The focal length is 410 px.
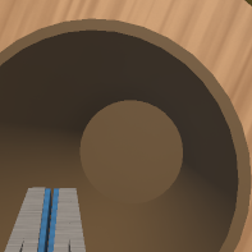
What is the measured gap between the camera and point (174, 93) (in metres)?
0.146

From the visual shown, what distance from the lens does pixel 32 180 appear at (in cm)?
15.6

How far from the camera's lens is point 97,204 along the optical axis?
0.635 ft

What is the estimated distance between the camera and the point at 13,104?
132 millimetres

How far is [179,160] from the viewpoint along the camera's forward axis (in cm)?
20.3

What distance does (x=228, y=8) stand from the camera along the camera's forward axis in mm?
204

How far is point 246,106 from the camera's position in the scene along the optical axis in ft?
0.667

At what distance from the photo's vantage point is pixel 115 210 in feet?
0.637
